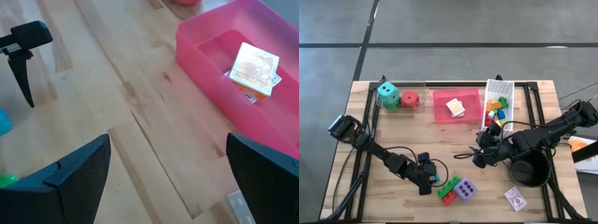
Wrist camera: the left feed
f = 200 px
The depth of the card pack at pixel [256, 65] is 317 mm.
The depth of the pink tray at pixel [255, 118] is 260 mm.
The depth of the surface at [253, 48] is 336 mm.
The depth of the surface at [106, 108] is 308 mm.
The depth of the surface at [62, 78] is 328 mm.
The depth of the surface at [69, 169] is 69 mm.
